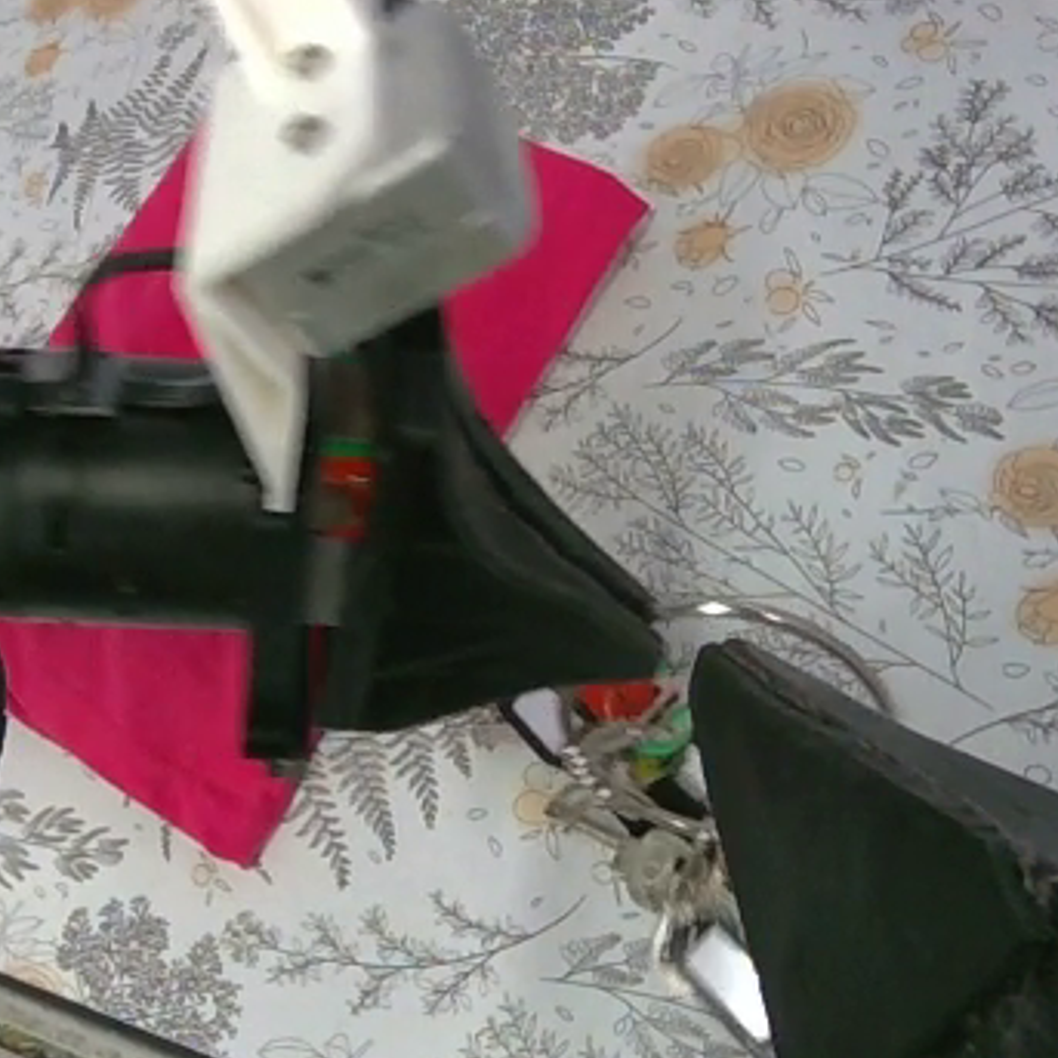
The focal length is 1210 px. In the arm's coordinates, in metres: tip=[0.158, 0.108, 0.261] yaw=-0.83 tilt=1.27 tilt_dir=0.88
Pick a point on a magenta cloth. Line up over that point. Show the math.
Magenta cloth: pixel (143, 704)
Spot straight below the gripper: (707, 860)
Offset right in the image ≈ -0.195 m
Offset up in the image ≈ 0.061 m
Image right, in the arm's axes = (cos(yaw), sin(yaw)) = (cos(-0.83), sin(-0.83)) = (0.675, -0.738)
Image up, in the arm's axes = (-sin(yaw), cos(yaw)) = (0.738, 0.675)
Move = offset right · image right + offset up · image up = -0.195 · (0.675, -0.738) + 0.061 · (0.738, 0.675) = (-0.087, 0.185) m
Goal = tip + move = (0.158, 0.108) + (-0.087, 0.185) = (0.071, 0.293) m
Length of the move = √((-0.087)² + 0.185²) = 0.204 m
Lined up before the move (within 0.02 m)? 0.204 ≥ 0.02, so no
